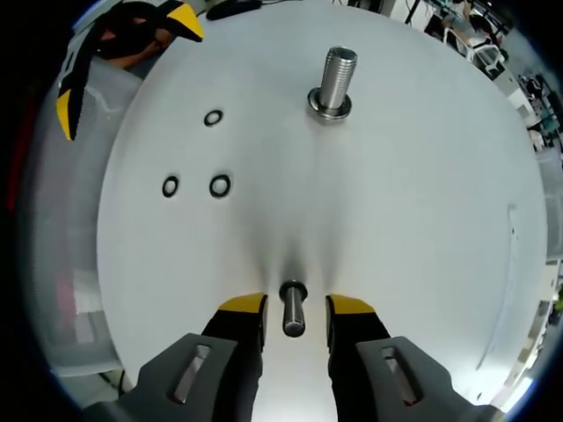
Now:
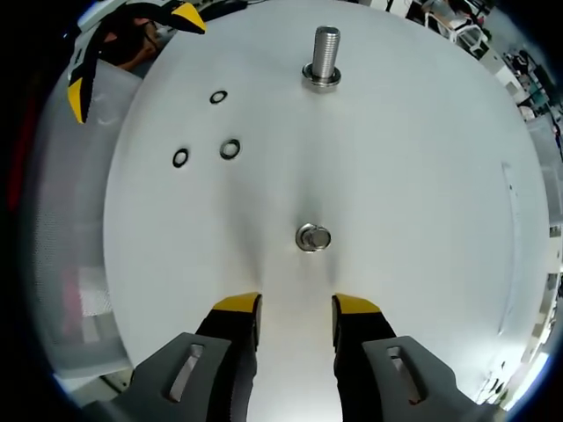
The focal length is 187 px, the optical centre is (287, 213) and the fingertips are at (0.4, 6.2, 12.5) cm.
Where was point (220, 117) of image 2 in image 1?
[214, 143]
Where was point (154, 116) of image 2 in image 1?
[148, 130]
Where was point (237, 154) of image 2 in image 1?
[228, 192]
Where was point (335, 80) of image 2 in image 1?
[344, 112]
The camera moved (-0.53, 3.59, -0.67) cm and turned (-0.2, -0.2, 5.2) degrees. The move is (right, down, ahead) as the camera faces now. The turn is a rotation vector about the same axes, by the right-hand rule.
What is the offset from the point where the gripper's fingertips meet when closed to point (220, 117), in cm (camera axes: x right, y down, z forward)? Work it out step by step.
Same point in image 1: (214, 143)
Lens distortion: too large to triangulate
Depth ≈ 14.9 cm
Right of the camera ≈ -6.2 cm
Down from the camera ≈ -9.0 cm
From the fingertips = (right, down, depth) - fingertips = (-6.2, -9.0, 14.9) - (0.4, 6.2, 12.5) = (-6.6, -15.2, 2.4) cm
Is that point where the fingertips would close? no
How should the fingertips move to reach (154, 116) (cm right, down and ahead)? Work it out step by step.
Same point in image 1: (148, 130)
Lens distortion: too large to triangulate
Depth ≈ 15.6 cm
Right of the camera ≈ -15.6 cm
Down from the camera ≈ -11.5 cm
From the fingertips = (right, down, depth) - fingertips = (-15.6, -11.5, 15.6) - (0.4, 6.2, 12.5) = (-16.0, -17.7, 3.1) cm
Is that point where the fingertips would close? no
